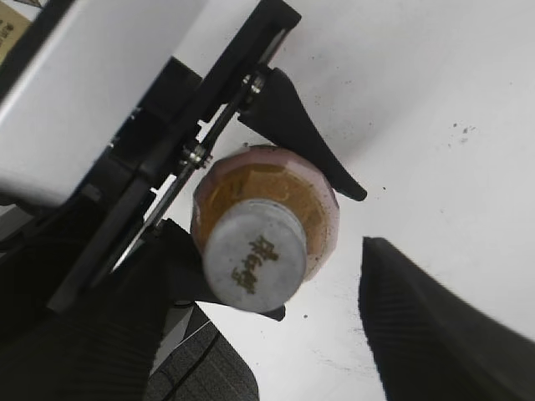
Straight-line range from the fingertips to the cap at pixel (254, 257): 1.6 centimetres.
